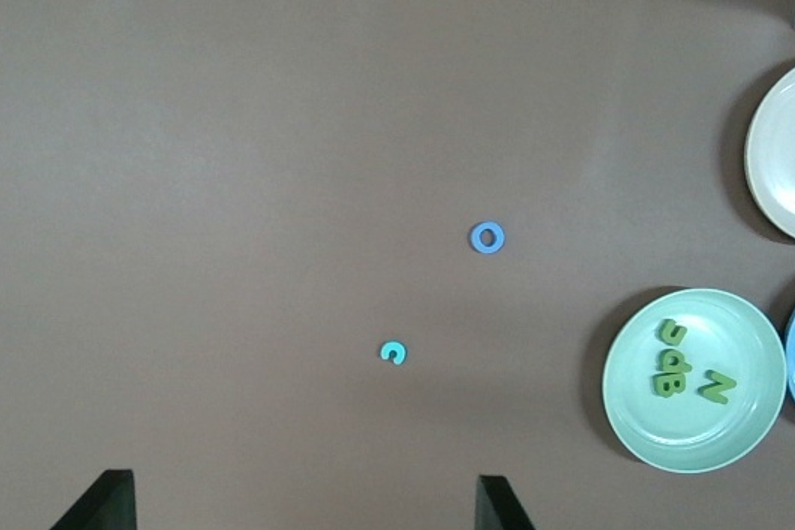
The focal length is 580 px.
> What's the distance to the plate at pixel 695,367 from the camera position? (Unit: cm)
The depth is 61.8 cm.
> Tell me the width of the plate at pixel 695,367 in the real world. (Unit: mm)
I'd put it at 188 mm.
